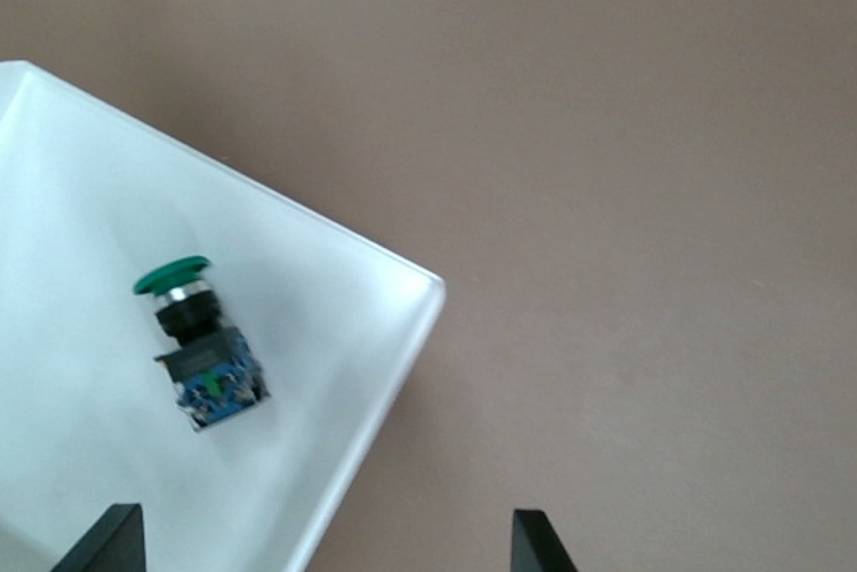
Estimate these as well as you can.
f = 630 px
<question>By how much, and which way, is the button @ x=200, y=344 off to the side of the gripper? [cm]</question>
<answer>7.0cm left</answer>
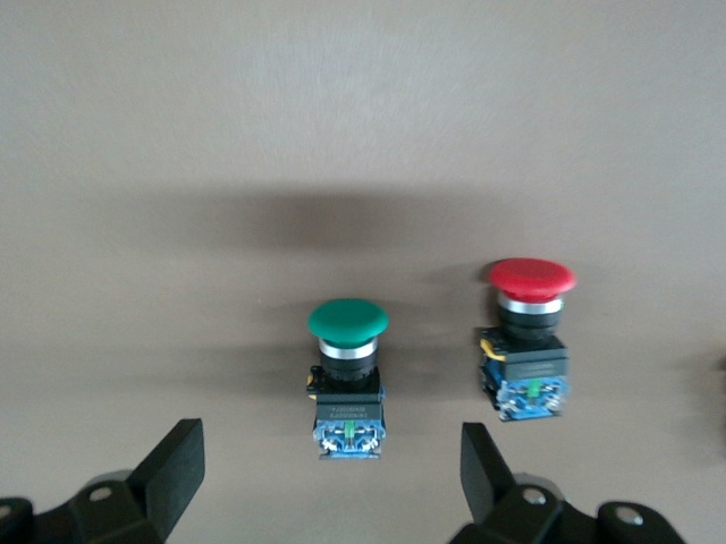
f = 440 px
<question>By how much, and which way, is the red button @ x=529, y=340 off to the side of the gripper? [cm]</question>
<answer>9.1cm right</answer>
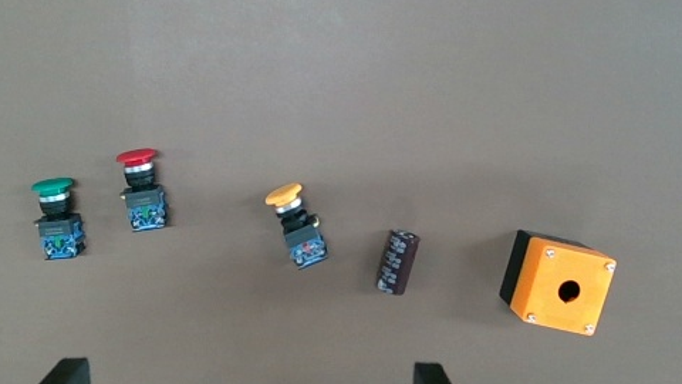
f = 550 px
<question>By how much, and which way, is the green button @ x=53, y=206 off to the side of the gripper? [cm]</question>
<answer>22.4cm left</answer>
